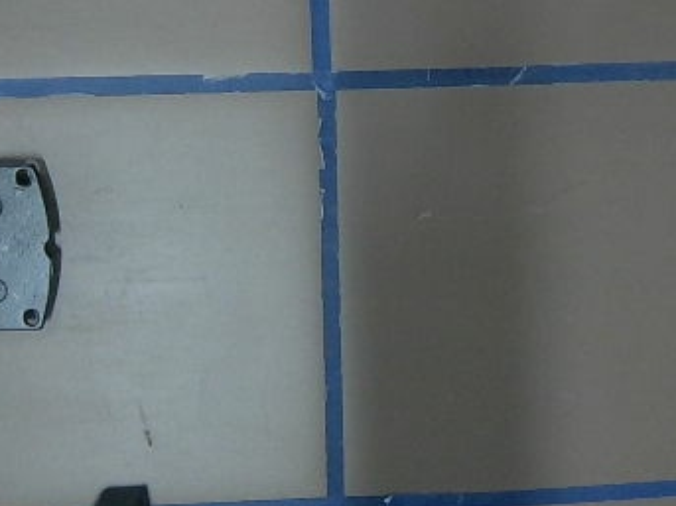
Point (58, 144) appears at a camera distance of 48.0cm.
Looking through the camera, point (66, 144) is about 48.0cm away.
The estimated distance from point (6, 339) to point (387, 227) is 21.5cm.
